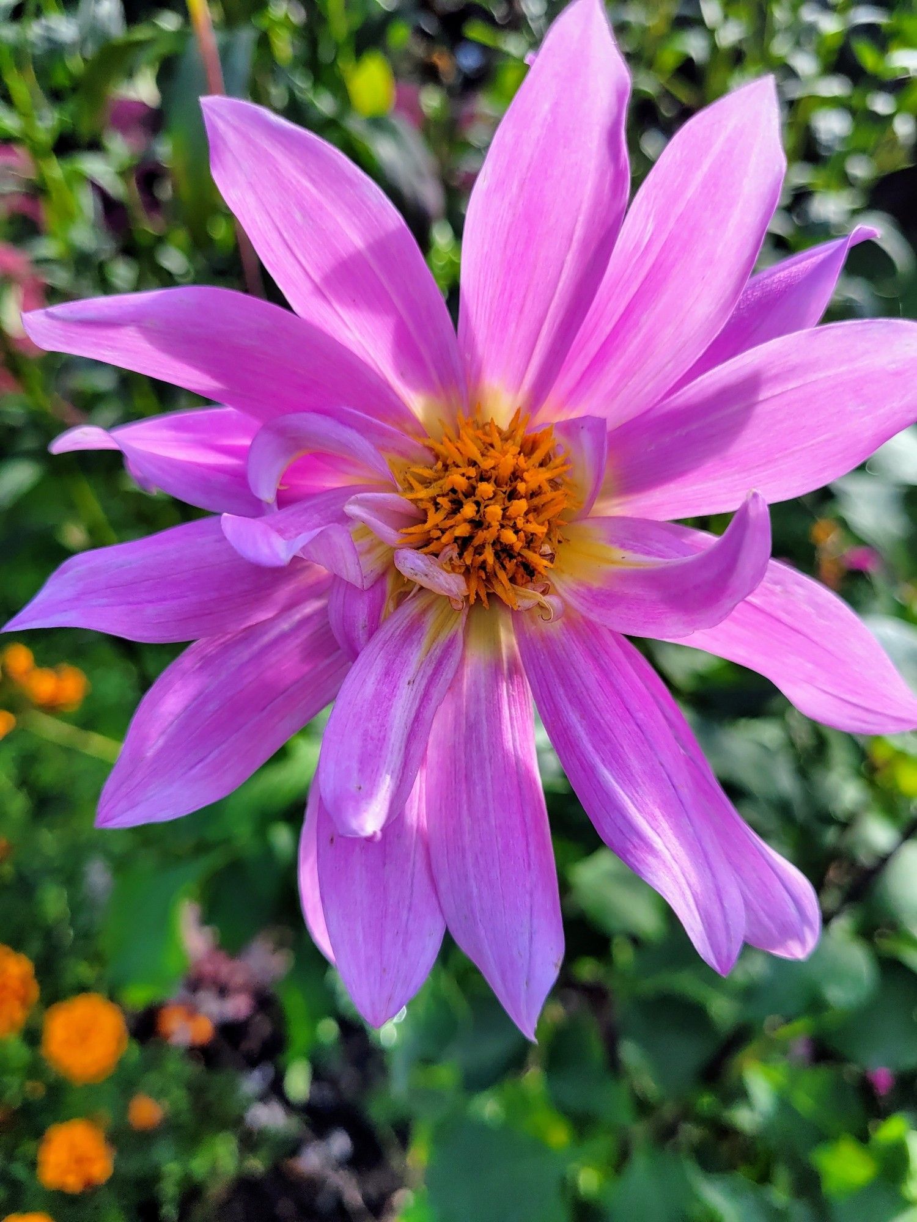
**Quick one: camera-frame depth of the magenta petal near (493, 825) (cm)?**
12.3

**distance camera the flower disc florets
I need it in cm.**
13.5

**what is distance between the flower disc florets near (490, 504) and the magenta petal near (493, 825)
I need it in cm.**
4.2

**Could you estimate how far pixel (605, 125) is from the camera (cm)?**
11.0

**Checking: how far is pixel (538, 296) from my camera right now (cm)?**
12.3

